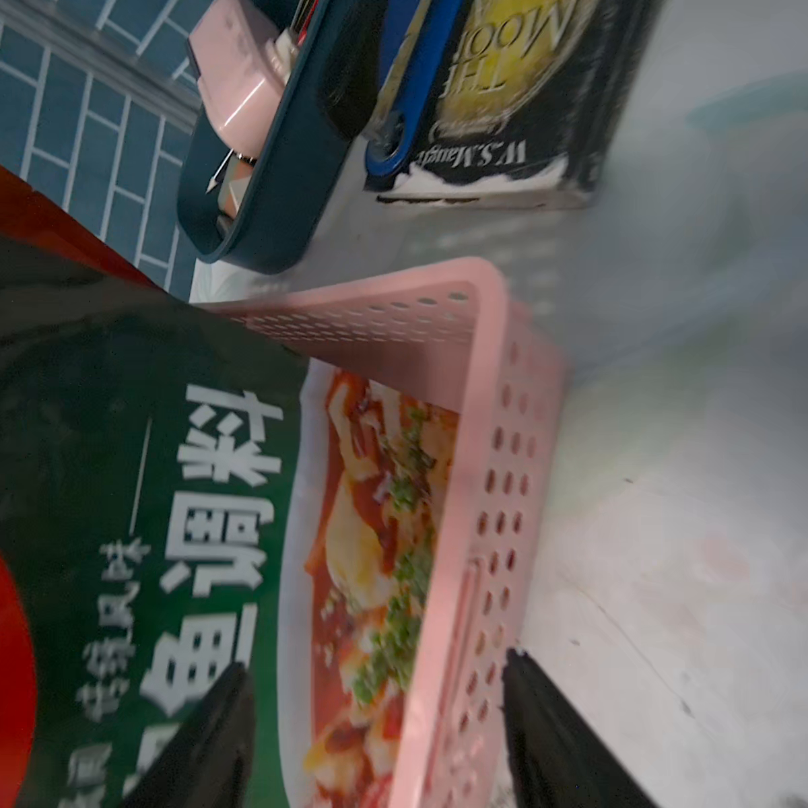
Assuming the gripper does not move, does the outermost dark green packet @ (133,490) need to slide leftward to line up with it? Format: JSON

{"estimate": false}

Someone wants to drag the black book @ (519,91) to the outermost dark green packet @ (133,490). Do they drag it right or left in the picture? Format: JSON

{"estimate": "left"}

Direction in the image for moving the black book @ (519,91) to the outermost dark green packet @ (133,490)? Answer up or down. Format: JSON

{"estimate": "down"}

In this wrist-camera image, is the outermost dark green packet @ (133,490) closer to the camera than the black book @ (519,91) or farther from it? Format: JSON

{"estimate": "closer"}

